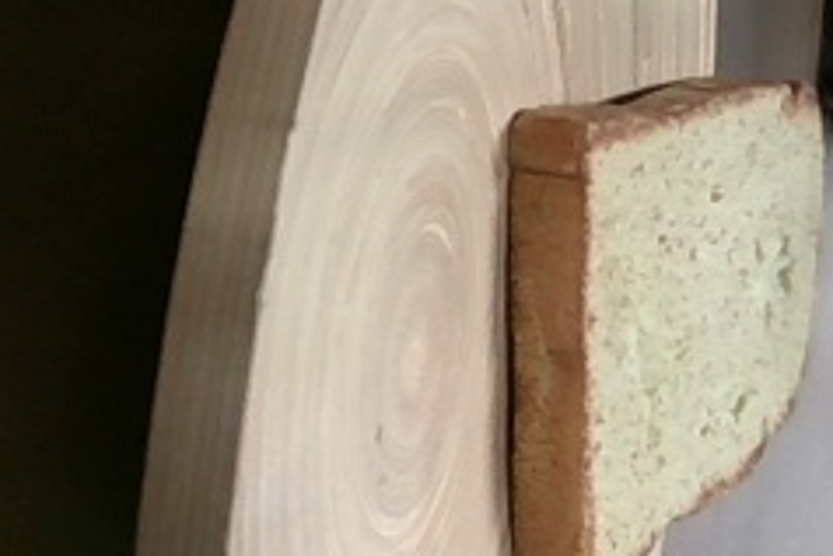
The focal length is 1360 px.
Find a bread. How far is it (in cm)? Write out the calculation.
Position in the image: (670, 201)
Opposite edges: (666, 89), (666, 526)
Apparent size = 526 - 89 = 437 px
Actual size ≈ 11.1 cm
Depth = focal length × actual size / apparent size = 1360 × 11.1 / 437 = 34.5 cm
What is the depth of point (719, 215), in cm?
34.4
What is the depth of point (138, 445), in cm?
20.9
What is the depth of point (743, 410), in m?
0.38
